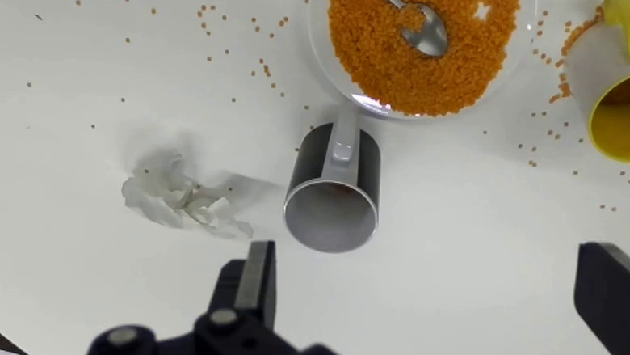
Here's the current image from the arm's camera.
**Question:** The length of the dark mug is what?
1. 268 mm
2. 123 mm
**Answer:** 2

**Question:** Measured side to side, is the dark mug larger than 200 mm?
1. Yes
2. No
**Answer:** 2

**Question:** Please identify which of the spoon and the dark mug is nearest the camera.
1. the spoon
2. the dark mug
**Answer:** 1

